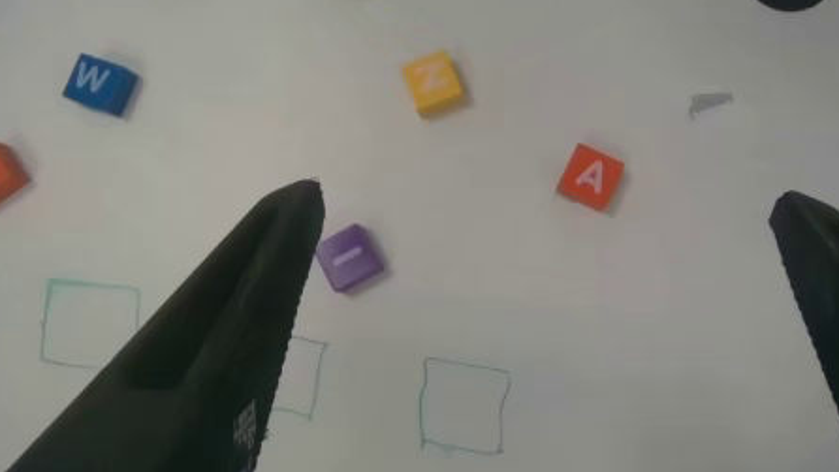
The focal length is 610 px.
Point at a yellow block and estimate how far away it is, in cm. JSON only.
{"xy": [431, 76], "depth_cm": 36.3}
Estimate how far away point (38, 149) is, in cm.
37.8
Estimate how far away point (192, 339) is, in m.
0.088
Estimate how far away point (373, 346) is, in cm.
35.8
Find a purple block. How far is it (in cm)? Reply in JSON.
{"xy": [347, 254], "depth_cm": 35.0}
